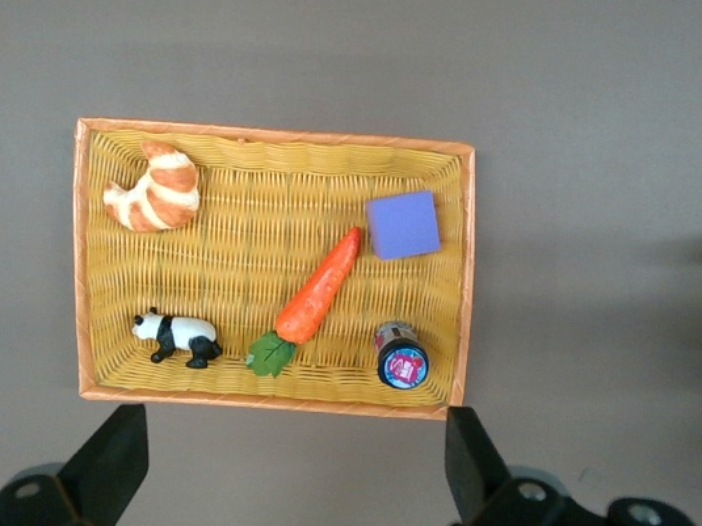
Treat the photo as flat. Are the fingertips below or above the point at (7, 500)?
The fingertips appear above the point at (7, 500) in the photo.
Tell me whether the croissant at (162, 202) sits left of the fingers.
Yes.
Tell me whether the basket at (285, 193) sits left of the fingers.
Yes.
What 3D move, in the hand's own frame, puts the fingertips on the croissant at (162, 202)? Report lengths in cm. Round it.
It's 16 cm left, 7 cm up and 36 cm forward.
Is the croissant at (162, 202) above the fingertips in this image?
Yes.
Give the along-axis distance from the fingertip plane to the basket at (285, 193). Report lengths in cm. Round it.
Around 41 cm to go.
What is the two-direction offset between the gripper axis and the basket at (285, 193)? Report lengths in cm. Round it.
The sideways and vertical offset from the gripper's axis to the basket at (285, 193) is 4 cm left and 8 cm up.
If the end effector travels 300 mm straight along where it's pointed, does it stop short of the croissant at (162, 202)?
Yes.
